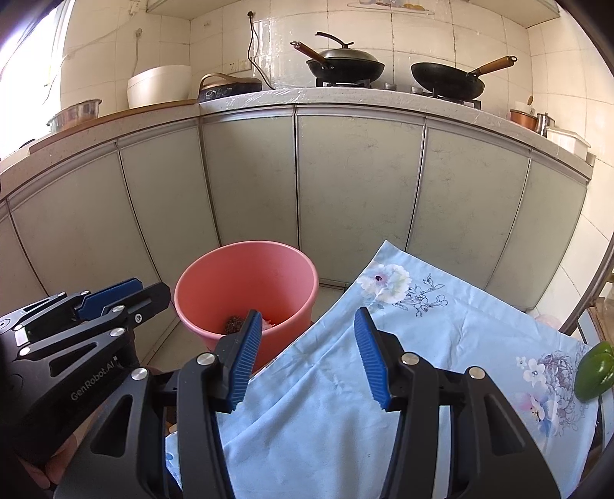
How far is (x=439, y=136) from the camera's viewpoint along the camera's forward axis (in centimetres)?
55.0

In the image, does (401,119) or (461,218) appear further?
(461,218)

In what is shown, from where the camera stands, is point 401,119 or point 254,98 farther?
point 254,98

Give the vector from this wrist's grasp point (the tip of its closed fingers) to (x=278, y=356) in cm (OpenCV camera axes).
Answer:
(-3.3, 7.6, 11.0)

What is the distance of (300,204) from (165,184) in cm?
47.1

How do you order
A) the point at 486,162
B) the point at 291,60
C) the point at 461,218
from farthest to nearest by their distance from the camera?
the point at 291,60, the point at 461,218, the point at 486,162

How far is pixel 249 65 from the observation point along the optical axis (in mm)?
1007

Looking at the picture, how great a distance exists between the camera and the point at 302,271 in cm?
39.4

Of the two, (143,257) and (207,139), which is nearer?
(143,257)

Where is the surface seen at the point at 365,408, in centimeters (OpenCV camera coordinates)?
(5.8, 15.6, 19.5)

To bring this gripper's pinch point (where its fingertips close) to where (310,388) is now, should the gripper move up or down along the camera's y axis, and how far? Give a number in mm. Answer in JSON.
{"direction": "down", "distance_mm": 102}

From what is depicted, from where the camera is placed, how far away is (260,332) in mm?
116

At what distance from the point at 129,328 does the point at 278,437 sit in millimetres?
167

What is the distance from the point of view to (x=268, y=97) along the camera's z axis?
2.010 feet

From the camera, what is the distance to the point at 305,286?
1.261 ft

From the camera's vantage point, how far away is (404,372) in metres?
0.070

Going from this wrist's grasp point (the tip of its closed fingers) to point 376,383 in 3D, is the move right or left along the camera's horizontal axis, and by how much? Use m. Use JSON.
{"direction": "right", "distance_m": 0.025}

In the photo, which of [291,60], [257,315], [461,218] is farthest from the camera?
[291,60]

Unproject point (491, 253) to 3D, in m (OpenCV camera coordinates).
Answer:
(0.680, 0.001, 0.681)

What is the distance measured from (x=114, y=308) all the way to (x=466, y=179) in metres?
0.816

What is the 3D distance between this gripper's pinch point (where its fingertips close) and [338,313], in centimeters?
17.5

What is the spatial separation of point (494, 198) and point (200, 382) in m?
0.856

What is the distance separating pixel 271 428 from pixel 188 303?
0.242m

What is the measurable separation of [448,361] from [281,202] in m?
0.728

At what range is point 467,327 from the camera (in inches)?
10.28

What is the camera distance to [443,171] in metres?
0.602

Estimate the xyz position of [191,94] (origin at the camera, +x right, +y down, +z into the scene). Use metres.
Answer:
(-0.565, -0.772, 0.853)
